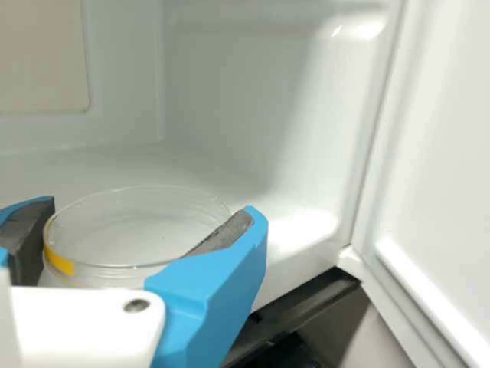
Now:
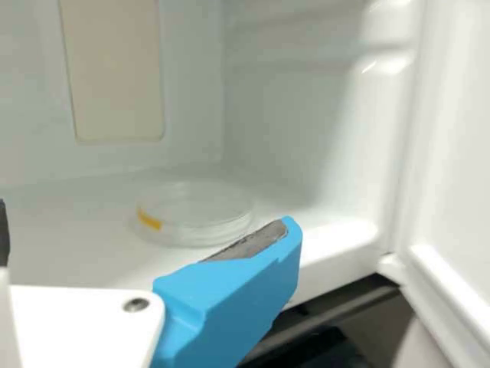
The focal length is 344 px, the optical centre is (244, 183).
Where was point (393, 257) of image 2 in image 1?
[353, 250]
